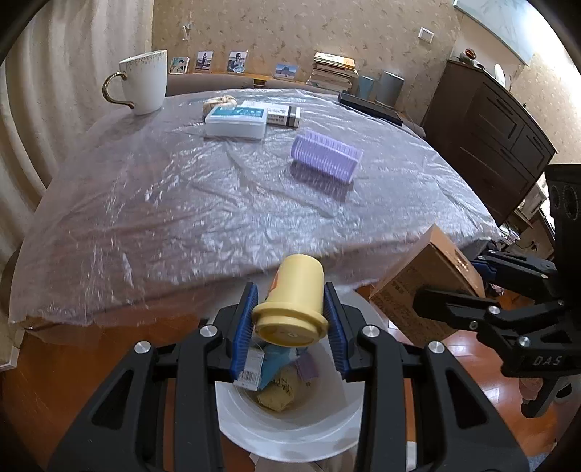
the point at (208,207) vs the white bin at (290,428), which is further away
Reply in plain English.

The white bin at (290,428) is deeper.

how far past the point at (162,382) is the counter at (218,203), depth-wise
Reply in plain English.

by 12.5 cm

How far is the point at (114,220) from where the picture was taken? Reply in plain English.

The camera is 15.7 cm from the point at (114,220).

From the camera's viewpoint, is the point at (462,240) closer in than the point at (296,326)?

No.

